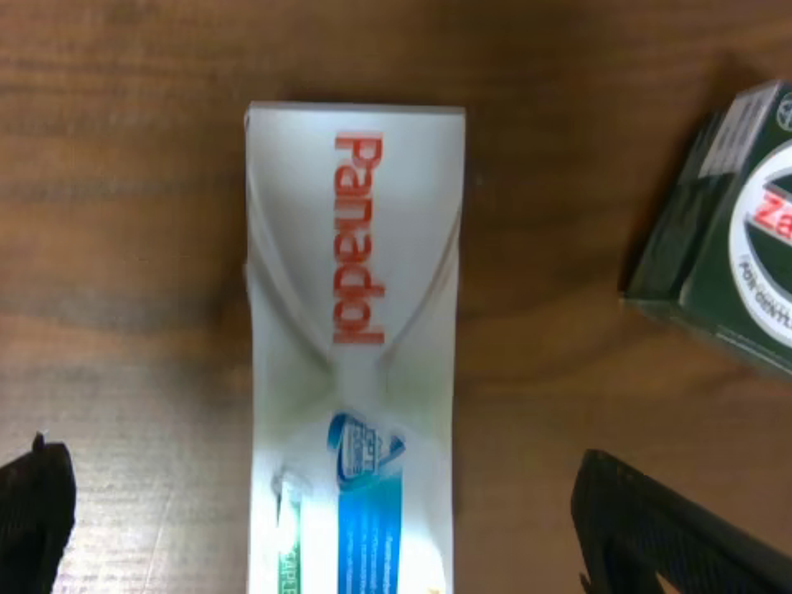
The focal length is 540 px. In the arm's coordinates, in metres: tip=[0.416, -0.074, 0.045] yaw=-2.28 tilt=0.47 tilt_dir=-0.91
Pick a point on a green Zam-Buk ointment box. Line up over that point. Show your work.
Green Zam-Buk ointment box: pixel (746, 258)
Going straight down, the gripper lands at: (309, 450)
Error right in the image ≈ 0.112 m
Error up in the image ≈ 0.046 m
Image right, in the arm's axes = (cos(yaw), sin(yaw)) = (cos(-2.28), sin(-2.28)) = (-0.651, -0.759)
Image up, in the arm's axes = (-sin(yaw), cos(yaw)) = (0.759, -0.651)
Move = error right × image right + error up × image up = 0.112 × (-0.651, -0.759) + 0.046 × (0.759, -0.651) = (-0.038, -0.115) m
Target = tip + move = (0.416, -0.074) + (-0.038, -0.115) = (0.378, -0.189) m
Distance to move = √((-0.038)² + (-0.115)²) = 0.121 m
Lined up already (within 0.02 m)? 0.121 ≥ 0.02, so no
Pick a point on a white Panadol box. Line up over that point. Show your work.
White Panadol box: pixel (353, 165)
Going straight down, the gripper lands at: (309, 450)
Error right in the image ≈ 0.010 m
Error up in the image ≈ 0.065 m
Image right, in the arm's axes = (cos(yaw), sin(yaw)) = (cos(-2.28), sin(-2.28)) = (-0.651, -0.759)
Image up, in the arm's axes = (-sin(yaw), cos(yaw)) = (0.759, -0.651)
Move = error right × image right + error up × image up = 0.010 × (-0.651, -0.759) + 0.065 × (0.759, -0.651) = (0.043, -0.050) m
Target = tip + move = (0.416, -0.074) + (0.043, -0.050) = (0.459, -0.124) m
Distance to move = √(0.043² + (-0.050)²) = 0.066 m
Lined up already (within 0.02 m)? 0.066 ≥ 0.02, so no
